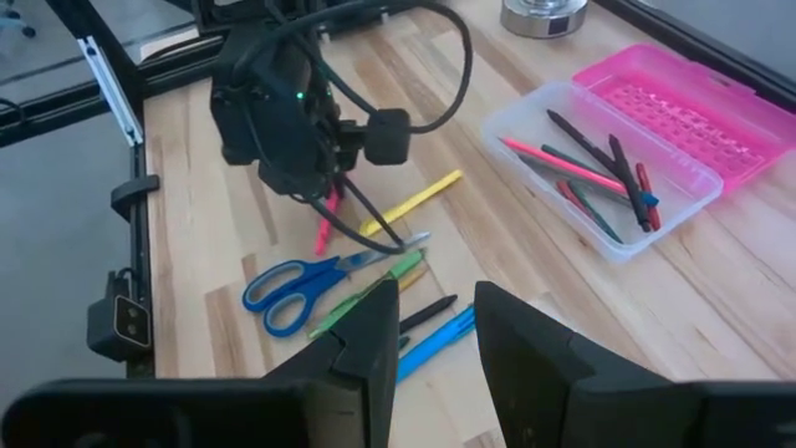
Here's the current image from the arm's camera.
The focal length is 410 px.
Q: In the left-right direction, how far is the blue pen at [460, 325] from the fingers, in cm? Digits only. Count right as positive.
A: +4.3
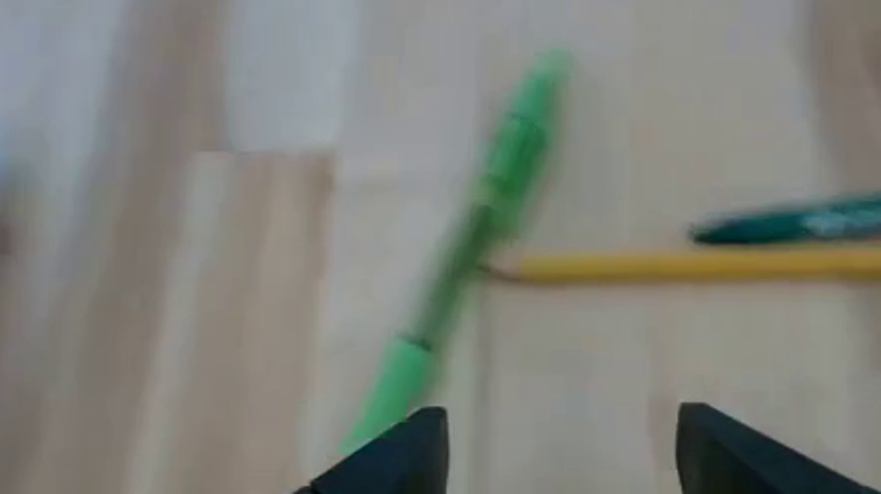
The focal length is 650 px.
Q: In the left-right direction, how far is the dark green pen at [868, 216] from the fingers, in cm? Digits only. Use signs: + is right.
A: +8.1
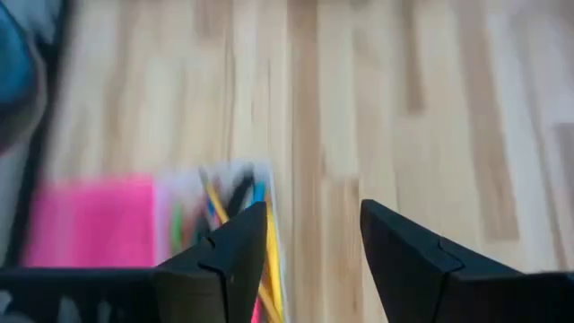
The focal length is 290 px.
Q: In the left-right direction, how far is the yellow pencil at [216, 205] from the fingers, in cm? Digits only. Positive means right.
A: -9.4
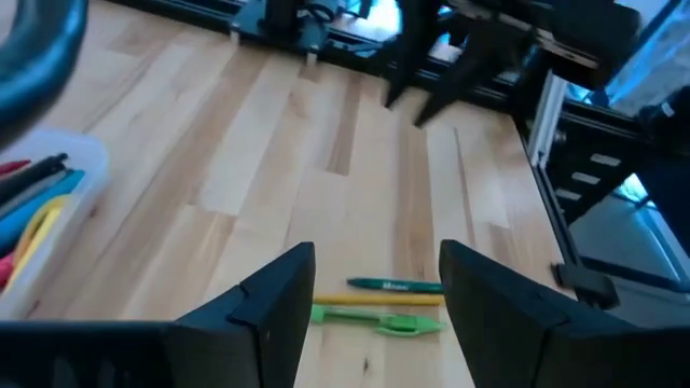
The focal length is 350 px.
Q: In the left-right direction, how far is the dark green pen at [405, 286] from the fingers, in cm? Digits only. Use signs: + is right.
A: +3.7
